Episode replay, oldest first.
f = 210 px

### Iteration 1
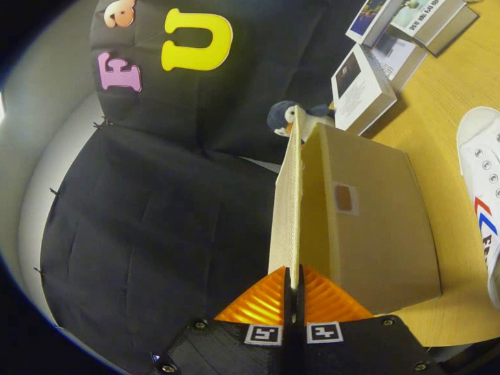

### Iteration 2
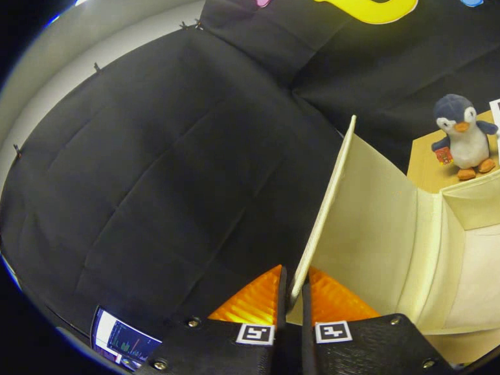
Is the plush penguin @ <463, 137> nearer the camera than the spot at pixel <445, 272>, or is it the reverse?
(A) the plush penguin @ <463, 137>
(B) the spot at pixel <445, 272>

B

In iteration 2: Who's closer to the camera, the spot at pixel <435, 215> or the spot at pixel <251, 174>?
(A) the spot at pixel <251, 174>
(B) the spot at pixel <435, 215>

B

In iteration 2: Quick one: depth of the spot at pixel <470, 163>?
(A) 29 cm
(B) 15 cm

A

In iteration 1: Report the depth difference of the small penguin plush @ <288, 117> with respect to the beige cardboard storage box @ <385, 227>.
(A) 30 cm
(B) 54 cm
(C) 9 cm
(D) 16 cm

A

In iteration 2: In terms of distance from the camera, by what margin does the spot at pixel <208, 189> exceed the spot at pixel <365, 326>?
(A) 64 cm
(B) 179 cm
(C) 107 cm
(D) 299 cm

A

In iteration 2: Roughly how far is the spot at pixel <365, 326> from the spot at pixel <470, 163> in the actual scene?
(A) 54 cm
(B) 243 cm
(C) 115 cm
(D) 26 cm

A

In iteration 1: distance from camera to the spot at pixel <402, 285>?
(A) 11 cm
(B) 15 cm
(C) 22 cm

B

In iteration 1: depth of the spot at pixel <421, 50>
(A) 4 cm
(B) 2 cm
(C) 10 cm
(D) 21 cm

D

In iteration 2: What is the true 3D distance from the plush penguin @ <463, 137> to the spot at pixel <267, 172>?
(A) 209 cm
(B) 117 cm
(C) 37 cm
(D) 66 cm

D

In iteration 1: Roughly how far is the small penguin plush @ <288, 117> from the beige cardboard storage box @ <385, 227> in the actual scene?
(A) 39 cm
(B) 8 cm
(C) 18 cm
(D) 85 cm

A

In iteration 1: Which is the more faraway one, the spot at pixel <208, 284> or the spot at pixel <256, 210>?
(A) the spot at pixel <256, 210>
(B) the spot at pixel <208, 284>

A

